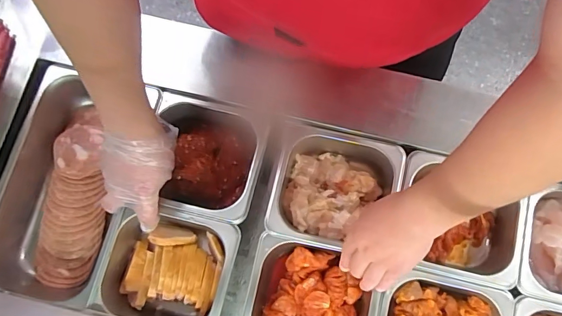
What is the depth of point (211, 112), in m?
0.592
